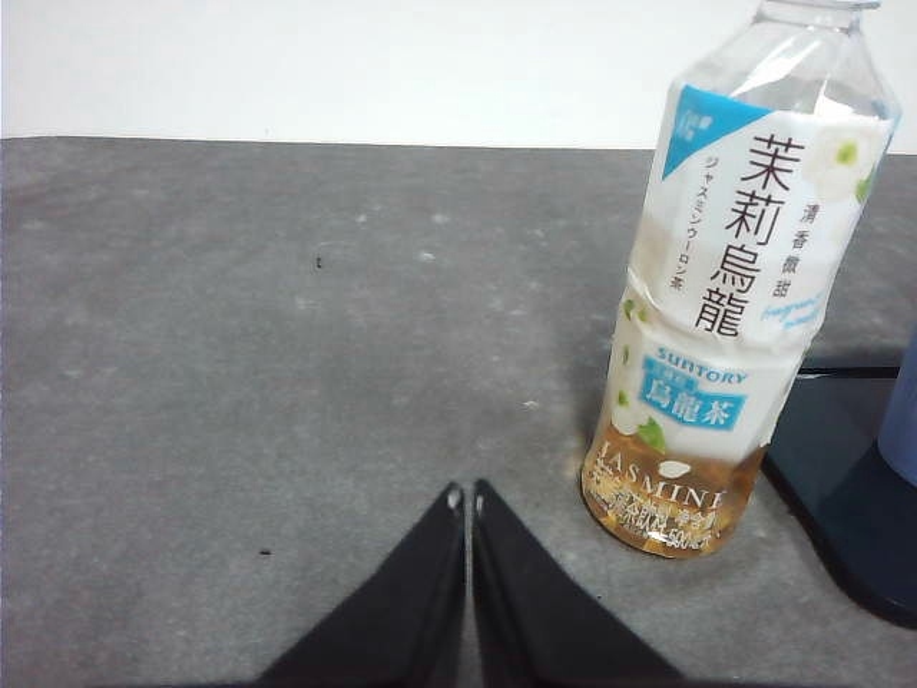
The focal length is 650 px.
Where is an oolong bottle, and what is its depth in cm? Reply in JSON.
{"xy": [778, 125], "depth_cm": 16.9}
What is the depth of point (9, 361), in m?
0.34
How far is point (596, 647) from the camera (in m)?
0.07
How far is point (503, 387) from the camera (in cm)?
34.6
